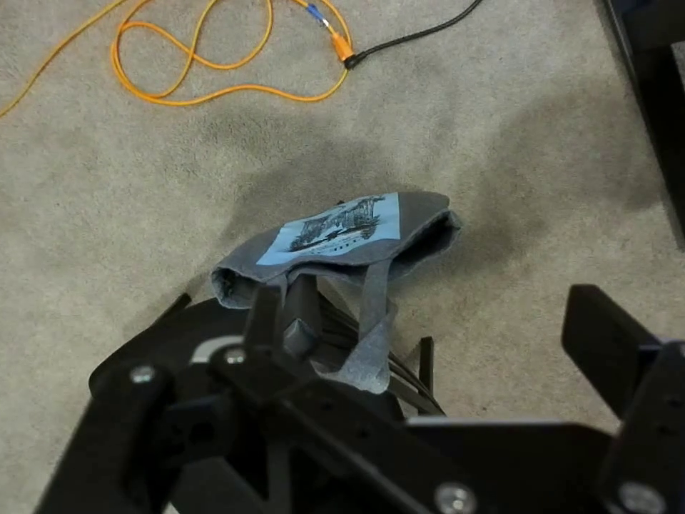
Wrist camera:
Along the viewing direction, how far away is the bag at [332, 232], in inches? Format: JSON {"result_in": 30.3}
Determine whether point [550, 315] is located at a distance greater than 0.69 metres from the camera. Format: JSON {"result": true}
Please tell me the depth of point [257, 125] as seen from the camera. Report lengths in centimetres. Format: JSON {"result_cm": 118.6}
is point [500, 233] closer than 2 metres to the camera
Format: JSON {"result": true}
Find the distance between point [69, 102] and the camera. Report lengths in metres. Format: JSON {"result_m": 1.189}
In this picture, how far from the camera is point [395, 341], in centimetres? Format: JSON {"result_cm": 129.8}
